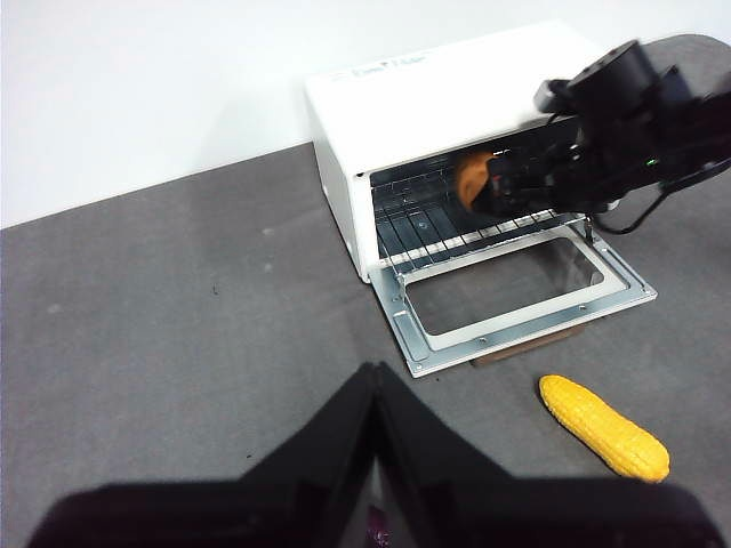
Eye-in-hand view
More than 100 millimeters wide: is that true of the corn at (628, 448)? no
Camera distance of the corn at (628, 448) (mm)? roughly 475 millimeters
